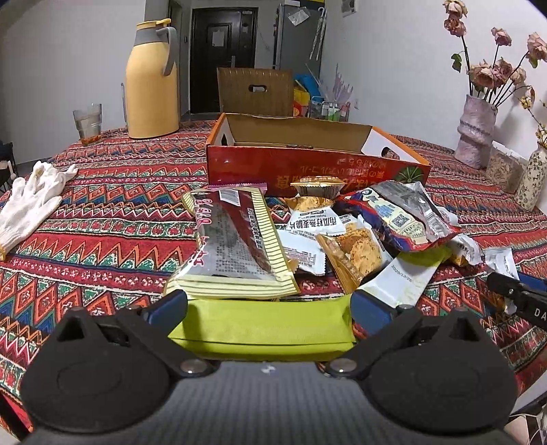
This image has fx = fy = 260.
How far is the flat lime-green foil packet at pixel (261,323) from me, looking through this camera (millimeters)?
Depth: 152 mm.

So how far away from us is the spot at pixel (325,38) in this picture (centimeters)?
I'd say 235.7 cm.

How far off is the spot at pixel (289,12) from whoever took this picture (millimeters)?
About 2197 mm.

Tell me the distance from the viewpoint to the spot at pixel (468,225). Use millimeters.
That's 329 mm.

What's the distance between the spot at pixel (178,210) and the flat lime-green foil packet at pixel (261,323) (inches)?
7.9 in or so.

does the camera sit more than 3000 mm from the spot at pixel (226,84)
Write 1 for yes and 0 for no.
0

